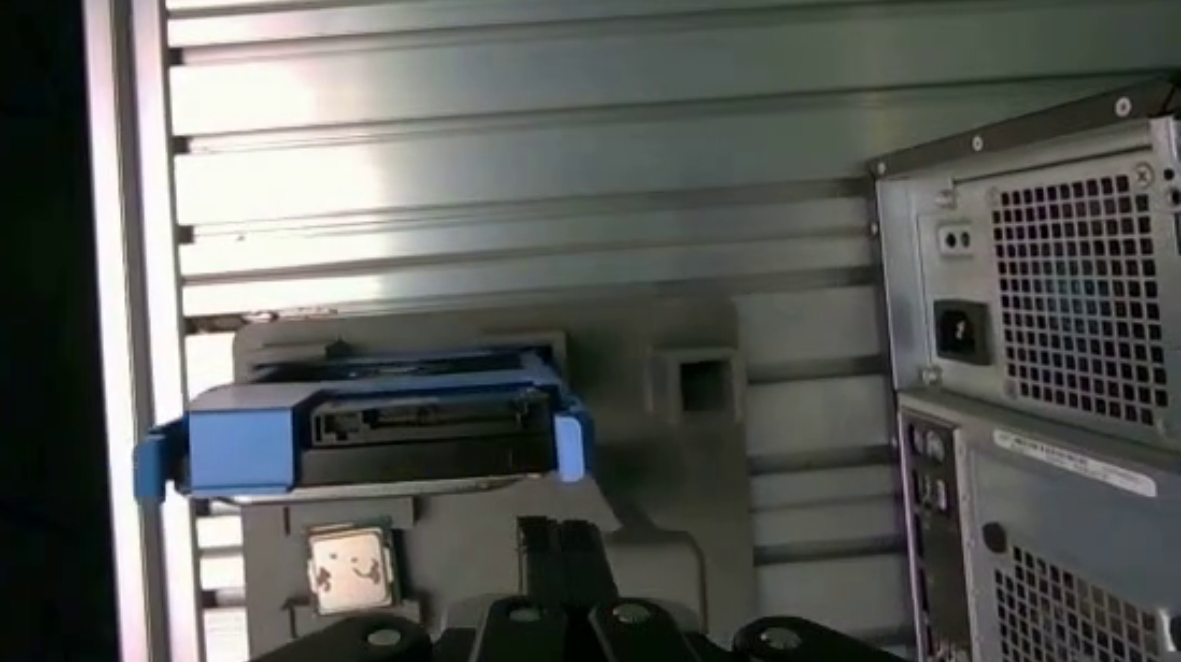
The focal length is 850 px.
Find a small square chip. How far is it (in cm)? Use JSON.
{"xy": [353, 568], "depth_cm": 35.0}
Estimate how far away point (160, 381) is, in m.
0.37
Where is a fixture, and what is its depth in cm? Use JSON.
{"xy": [687, 353], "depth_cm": 33.4}
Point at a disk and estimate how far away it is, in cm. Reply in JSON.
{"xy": [388, 439], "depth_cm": 21.8}
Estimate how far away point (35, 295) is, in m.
1.20
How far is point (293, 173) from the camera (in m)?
0.38
